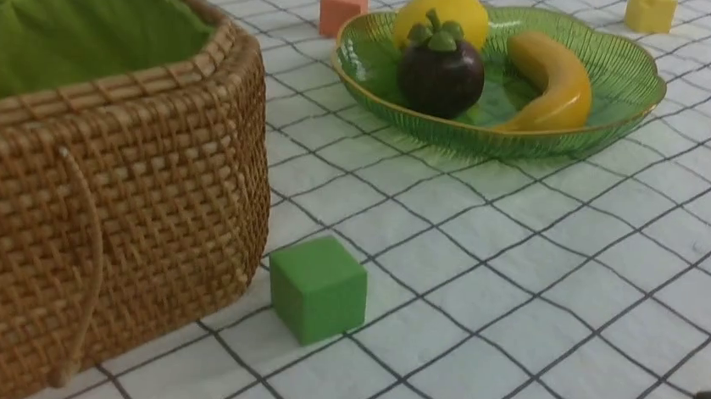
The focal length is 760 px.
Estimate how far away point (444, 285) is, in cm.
40.4
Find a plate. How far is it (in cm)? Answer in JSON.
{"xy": [627, 84], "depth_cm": 60.2}
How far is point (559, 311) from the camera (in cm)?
39.2
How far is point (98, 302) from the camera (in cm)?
31.8
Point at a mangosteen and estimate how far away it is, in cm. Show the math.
Position in the image: (439, 75)
Opposite edges: (403, 52), (484, 81)
Size in the image = √((484 − 403)² + (81 − 52)²) = 86 px
Actual size ≈ 6.1 cm
Distance = focal length × actual size ÷ size in the image = 760 × 6.1 ÷ 86 = 53.9 cm
